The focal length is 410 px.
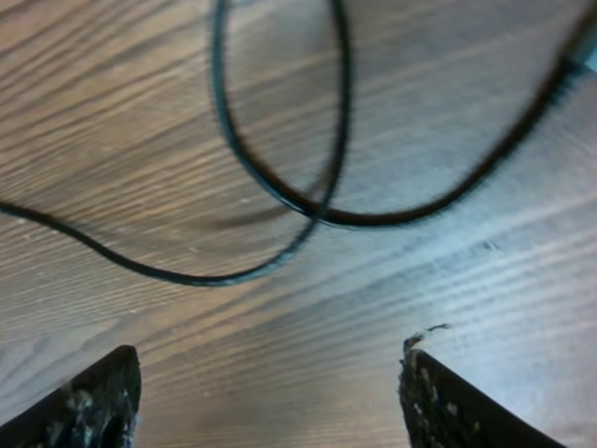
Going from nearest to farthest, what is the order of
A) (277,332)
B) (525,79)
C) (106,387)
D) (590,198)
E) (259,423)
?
1. (106,387)
2. (525,79)
3. (590,198)
4. (277,332)
5. (259,423)

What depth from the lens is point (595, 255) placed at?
7.11 inches

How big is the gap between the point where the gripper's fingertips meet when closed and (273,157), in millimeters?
100

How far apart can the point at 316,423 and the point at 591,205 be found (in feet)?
0.685

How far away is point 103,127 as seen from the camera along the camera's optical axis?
17.5cm

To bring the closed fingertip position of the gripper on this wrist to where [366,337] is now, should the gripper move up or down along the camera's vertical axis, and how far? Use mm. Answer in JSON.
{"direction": "down", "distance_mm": 29}

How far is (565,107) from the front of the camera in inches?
5.88

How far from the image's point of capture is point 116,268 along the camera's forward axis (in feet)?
0.724

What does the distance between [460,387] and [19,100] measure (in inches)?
7.96

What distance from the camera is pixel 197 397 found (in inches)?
10.96

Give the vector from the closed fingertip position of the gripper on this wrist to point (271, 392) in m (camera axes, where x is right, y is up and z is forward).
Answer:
(-0.011, -0.077, 0.169)

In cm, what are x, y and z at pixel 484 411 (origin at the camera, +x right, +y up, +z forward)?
(2.9, -3.0, 6.5)

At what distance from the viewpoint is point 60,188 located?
19.6 cm

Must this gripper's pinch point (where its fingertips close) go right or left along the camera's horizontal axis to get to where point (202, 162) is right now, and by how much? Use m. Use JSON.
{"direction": "left", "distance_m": 0.036}

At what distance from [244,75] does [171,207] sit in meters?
0.075

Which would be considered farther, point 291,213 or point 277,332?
point 277,332

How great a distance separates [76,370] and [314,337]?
0.183 meters

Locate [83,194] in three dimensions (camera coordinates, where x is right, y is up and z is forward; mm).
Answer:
(-108, 15, 196)

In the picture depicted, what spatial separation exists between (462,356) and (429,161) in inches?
4.65

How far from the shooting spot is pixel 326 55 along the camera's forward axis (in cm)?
14.9

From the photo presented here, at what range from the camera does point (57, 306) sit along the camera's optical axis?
0.246 metres

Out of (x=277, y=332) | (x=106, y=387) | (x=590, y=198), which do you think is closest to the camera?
(x=106, y=387)

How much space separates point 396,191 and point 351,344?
9.9 cm

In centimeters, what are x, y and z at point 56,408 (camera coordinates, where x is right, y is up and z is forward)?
(-3.8, -2.9, 6.1)

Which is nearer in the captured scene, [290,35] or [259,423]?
[290,35]

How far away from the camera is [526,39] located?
0.457 feet

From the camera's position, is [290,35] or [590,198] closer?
[290,35]
